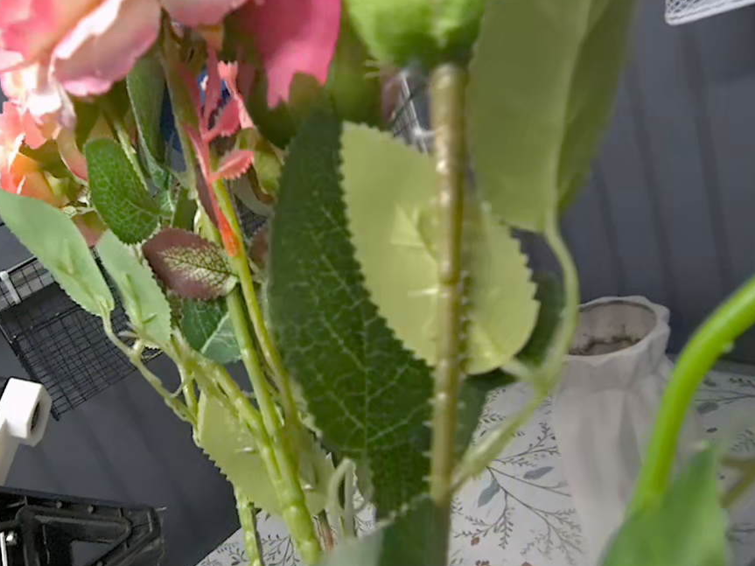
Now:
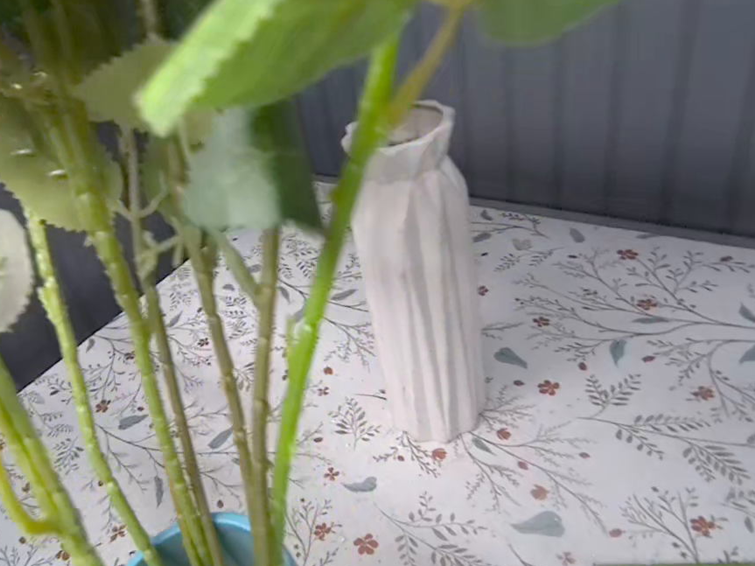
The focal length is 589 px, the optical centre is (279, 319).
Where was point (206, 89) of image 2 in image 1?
moved
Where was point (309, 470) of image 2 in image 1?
out of view
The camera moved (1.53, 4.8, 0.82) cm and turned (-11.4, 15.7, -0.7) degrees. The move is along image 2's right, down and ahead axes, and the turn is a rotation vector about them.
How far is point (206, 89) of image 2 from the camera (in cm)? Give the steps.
In image 1: it moved, so can't triangulate
Estimated depth ≈ 7.4 cm
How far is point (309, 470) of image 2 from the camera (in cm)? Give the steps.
In image 1: out of view, so can't triangulate
Estimated depth ≈ 49.5 cm
